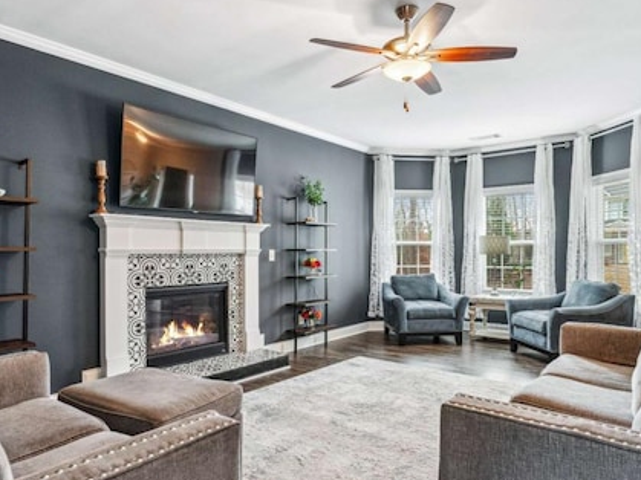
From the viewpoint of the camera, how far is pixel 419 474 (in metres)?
2.32

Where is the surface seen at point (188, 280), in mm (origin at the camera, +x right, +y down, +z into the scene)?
(-1239, 385, 4309)

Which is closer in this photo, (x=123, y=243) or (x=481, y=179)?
(x=123, y=243)

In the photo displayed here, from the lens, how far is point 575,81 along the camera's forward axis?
13.0 ft

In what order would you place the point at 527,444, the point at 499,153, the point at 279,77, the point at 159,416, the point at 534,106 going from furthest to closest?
the point at 499,153 > the point at 534,106 > the point at 279,77 > the point at 159,416 > the point at 527,444

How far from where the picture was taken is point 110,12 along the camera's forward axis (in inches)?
115

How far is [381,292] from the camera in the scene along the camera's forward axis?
6.46m

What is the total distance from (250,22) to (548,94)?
9.62 ft

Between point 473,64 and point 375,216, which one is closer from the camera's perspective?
point 473,64

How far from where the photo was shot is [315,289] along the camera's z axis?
19.1ft

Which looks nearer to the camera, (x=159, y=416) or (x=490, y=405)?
(x=490, y=405)

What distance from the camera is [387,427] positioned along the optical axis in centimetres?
294

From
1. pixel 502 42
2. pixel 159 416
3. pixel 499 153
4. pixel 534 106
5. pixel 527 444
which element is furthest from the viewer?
pixel 499 153

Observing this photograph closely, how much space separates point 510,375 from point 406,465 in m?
2.33

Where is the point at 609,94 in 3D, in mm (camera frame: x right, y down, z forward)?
(2781, -1402, 4292)

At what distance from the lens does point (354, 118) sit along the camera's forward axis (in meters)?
5.18

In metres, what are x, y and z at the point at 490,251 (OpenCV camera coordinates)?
(2.26, 0.15, 5.95)

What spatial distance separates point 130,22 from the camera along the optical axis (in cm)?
304

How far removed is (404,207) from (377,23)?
165 inches

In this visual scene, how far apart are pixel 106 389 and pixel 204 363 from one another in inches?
82.4

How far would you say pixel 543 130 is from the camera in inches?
221

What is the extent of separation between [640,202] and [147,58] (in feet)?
16.0

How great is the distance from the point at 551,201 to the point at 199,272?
14.8ft
